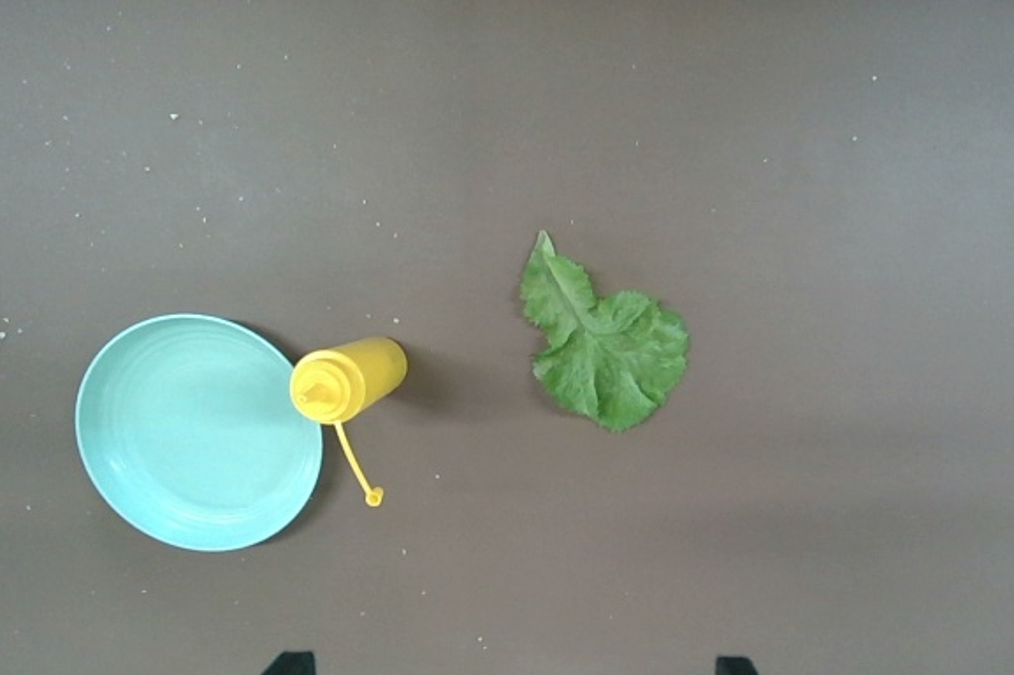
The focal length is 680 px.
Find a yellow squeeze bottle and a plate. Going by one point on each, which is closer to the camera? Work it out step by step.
Yellow squeeze bottle: at (338, 382), depth ~ 41.8 cm
Plate: at (197, 447), depth ~ 57.1 cm
Compare the depths: 41.8 < 57.1
Closer to the camera: yellow squeeze bottle
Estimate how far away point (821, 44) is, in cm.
52.1
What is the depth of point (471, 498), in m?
0.59
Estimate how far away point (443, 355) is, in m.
0.57
